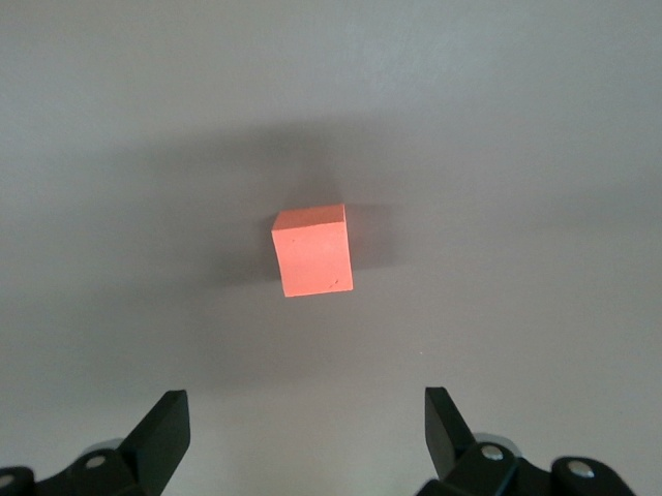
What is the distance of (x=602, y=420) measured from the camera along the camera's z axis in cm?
46.5

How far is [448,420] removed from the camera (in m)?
0.12

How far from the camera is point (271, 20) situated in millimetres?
321

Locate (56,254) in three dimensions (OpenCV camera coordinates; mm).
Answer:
(-279, 5, 399)

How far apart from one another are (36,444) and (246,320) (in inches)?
12.92

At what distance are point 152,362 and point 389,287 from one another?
0.905ft

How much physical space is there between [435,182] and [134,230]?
29.2 centimetres

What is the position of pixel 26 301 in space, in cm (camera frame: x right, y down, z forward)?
(-32.5, 5.5, 41.9)

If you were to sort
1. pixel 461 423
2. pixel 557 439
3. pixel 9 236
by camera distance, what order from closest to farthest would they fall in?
pixel 461 423, pixel 9 236, pixel 557 439

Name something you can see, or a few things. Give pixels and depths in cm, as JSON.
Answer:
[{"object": "orange block", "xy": [311, 251], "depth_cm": 33.0}]

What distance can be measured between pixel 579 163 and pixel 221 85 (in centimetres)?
32.5

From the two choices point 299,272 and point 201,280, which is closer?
point 299,272

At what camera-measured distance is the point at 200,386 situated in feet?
1.50

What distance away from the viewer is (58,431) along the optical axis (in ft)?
1.58

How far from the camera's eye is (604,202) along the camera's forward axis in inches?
14.61

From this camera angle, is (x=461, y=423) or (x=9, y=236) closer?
(x=461, y=423)

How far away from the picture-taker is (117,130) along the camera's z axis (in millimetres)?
355

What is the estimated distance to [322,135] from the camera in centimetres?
35.4
